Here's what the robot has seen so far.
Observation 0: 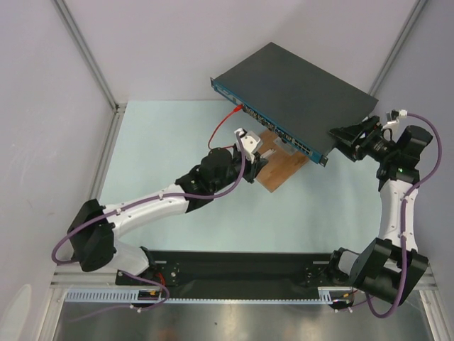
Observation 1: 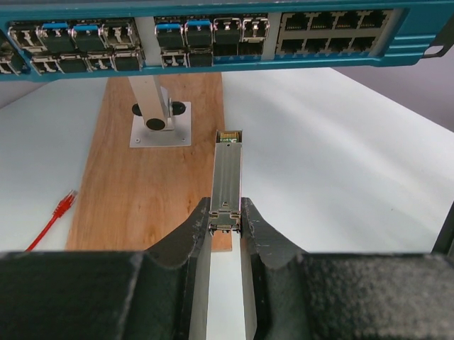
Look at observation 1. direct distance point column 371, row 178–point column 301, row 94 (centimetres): 20.8
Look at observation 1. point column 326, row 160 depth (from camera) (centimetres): 46.6
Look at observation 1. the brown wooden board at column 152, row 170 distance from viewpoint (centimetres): 42.8
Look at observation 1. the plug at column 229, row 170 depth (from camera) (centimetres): 13.4
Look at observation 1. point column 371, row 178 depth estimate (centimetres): 45.4
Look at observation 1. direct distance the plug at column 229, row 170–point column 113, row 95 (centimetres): 44.8
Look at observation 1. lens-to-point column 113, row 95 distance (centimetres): 50.4
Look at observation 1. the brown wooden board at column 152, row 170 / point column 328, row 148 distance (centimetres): 29.7
